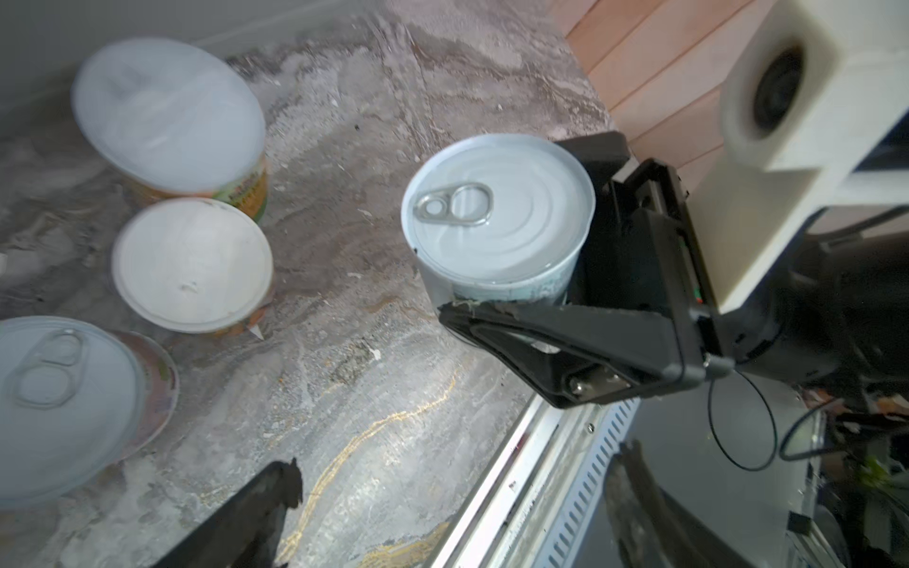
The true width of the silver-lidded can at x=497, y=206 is 7 centimeters.
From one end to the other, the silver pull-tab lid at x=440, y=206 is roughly 3 centimeters.
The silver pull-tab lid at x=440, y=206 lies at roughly 13 centimeters from the camera.
